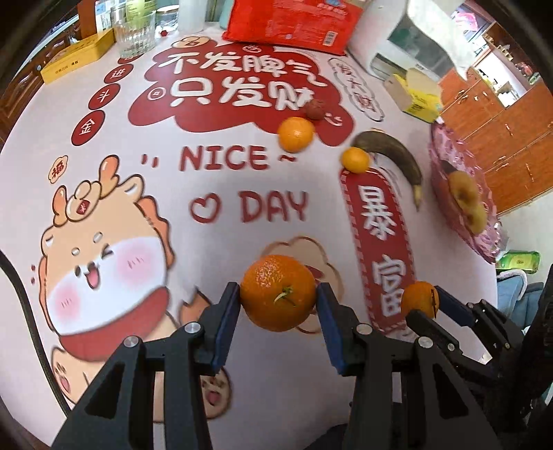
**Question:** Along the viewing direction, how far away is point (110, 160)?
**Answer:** 17.0 cm

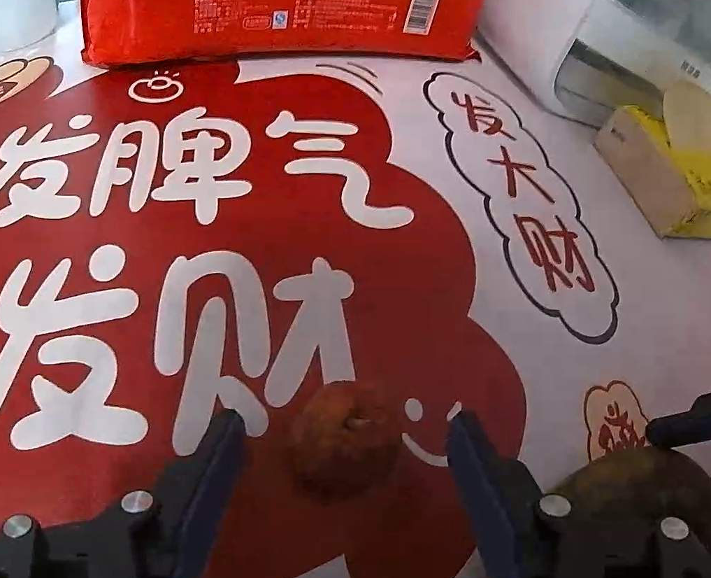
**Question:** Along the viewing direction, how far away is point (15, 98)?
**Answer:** 18.2 cm

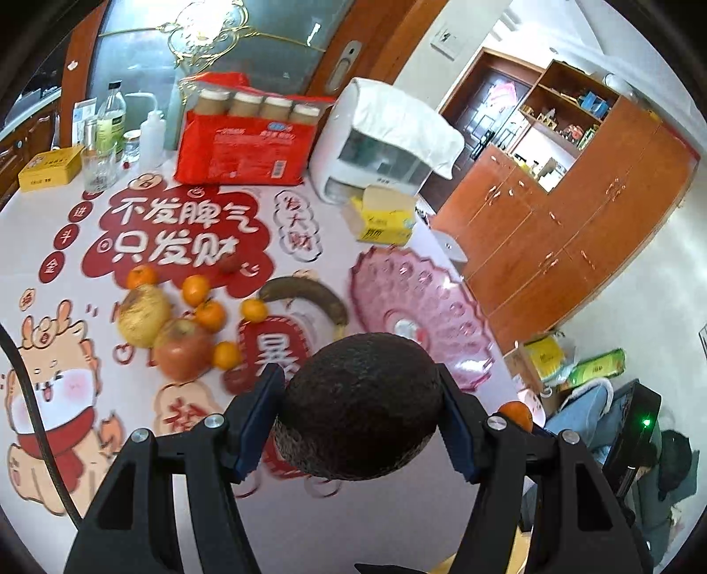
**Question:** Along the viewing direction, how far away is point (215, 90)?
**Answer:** 32.5 cm

